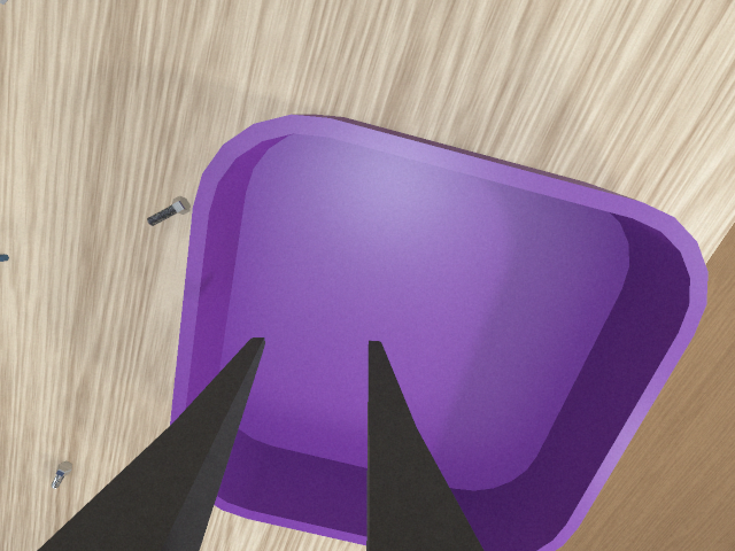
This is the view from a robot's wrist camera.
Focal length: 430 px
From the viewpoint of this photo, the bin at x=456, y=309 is 278 mm away.
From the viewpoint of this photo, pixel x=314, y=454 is 327 mm away.
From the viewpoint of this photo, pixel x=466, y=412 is 306 mm away.
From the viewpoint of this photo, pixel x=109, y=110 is 248 mm away.
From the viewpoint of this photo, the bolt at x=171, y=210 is 260 mm away.
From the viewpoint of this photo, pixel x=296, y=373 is 302 mm away.
